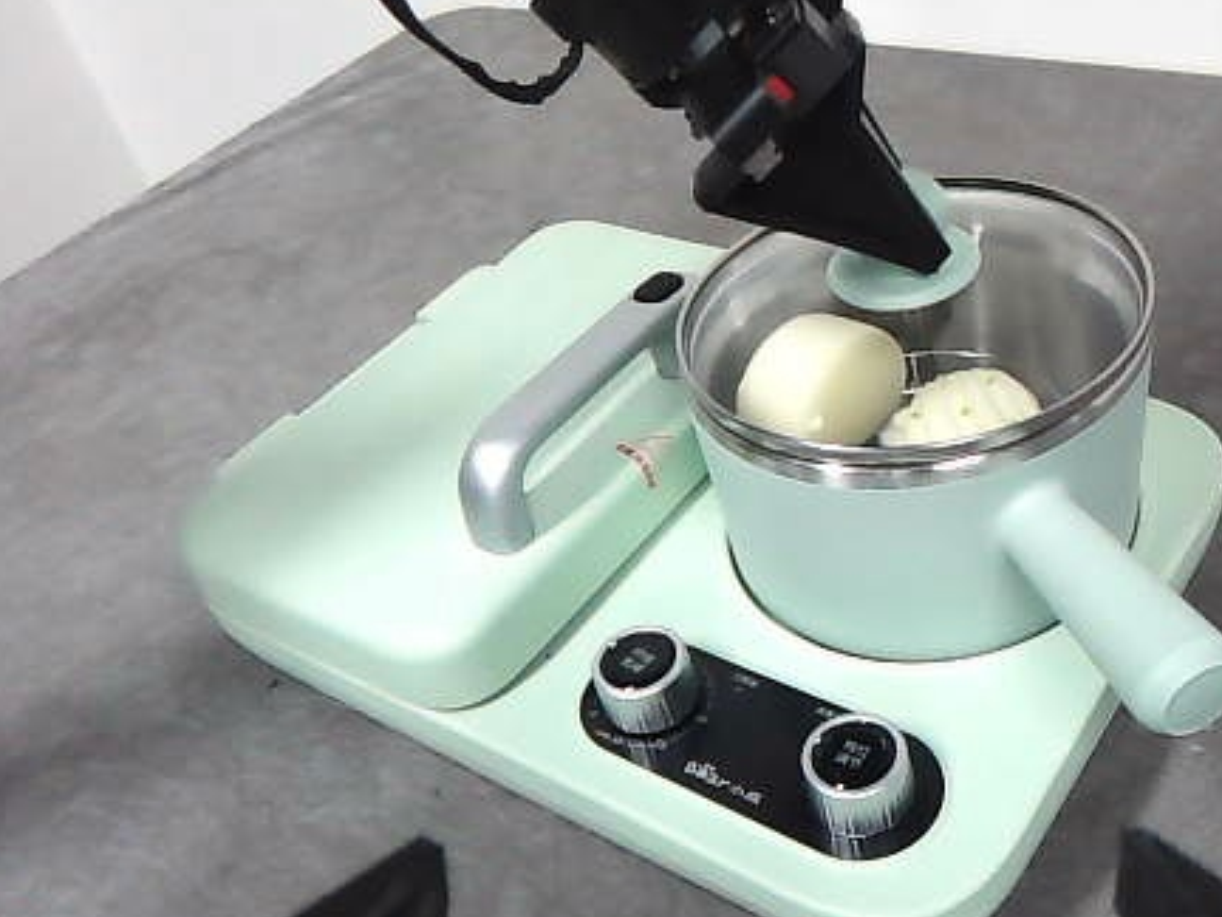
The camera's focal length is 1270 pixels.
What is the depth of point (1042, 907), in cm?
42.0
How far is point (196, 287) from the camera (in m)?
0.820
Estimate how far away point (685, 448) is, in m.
0.496
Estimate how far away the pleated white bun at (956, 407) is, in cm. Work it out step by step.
True span ~ 4.9 cm
Edges: (886, 425), (1028, 389)
Span in pixels = sqrt((1028 - 886)**2 + (425 - 389)**2) = 146 px
Distance = focal length * true span / span in pixels = 1270 * 4.9 / 146 = 42.6 cm
